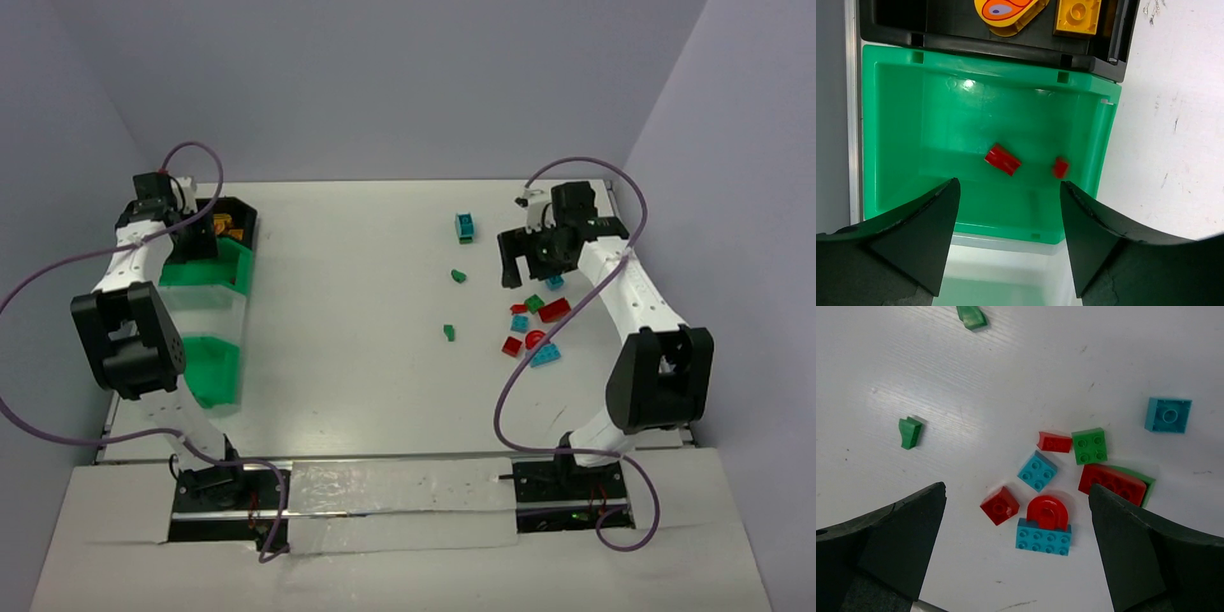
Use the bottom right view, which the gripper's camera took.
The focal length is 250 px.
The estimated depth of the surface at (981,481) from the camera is 11.8 inches.
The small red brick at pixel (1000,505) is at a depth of 11.3 inches.
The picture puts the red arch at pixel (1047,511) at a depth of 11.3 inches.
